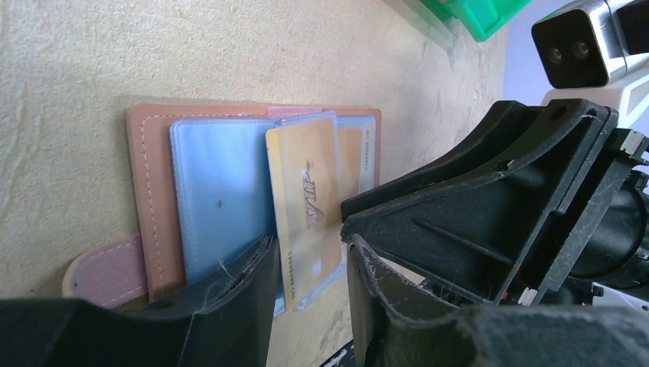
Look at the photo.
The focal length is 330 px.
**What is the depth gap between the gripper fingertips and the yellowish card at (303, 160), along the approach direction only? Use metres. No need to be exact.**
0.03 m

